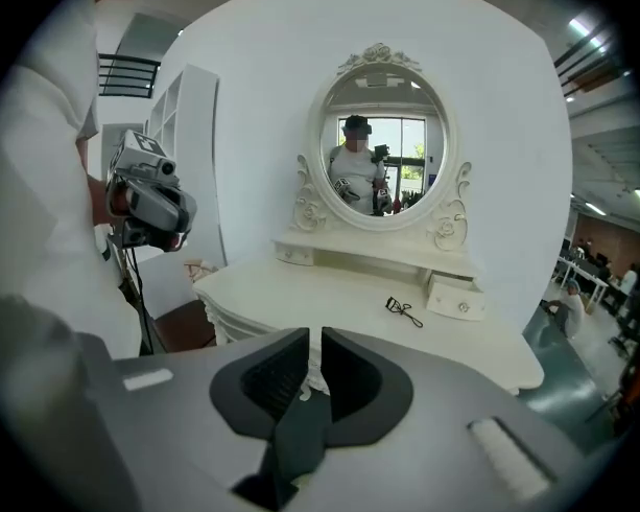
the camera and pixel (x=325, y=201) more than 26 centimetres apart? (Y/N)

Y

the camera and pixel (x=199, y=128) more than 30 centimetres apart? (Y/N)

Y

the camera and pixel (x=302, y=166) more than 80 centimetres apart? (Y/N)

N

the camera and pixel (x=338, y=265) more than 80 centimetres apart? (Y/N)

N

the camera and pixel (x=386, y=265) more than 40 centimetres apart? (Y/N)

Y

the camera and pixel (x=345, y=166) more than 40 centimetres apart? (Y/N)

Y

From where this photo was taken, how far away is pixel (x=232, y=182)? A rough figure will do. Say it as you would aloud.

eighty-four centimetres

